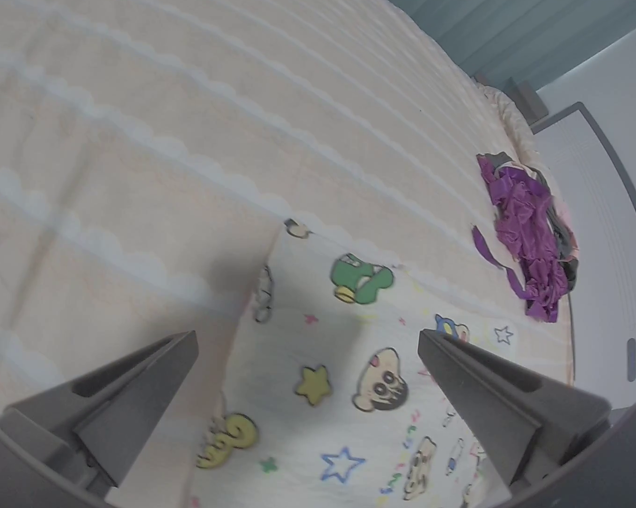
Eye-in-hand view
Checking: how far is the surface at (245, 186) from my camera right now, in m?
0.16
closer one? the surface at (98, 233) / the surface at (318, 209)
surface at (98, 233)
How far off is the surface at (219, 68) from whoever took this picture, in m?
0.17
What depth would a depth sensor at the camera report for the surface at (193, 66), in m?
0.16
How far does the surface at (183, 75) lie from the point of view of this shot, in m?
0.15
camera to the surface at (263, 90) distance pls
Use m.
0.19
